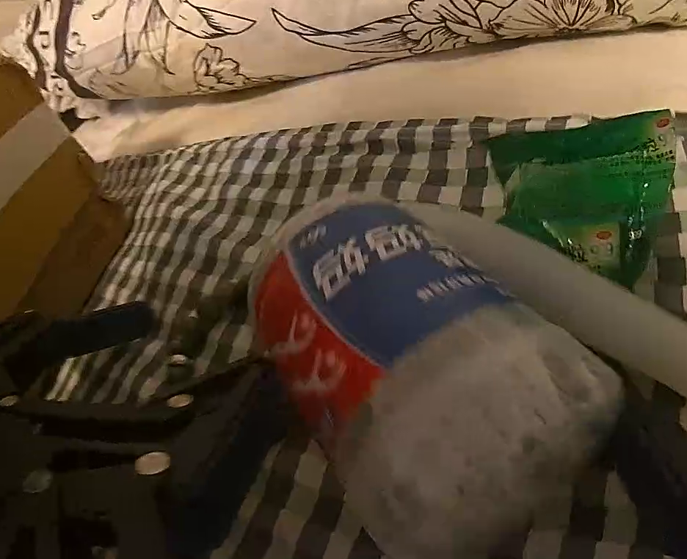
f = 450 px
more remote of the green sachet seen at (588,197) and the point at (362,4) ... The point at (362,4)
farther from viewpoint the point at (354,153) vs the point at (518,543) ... The point at (354,153)
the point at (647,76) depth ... 173 mm
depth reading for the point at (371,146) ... 222 mm
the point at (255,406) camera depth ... 95 mm
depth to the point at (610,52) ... 197 mm
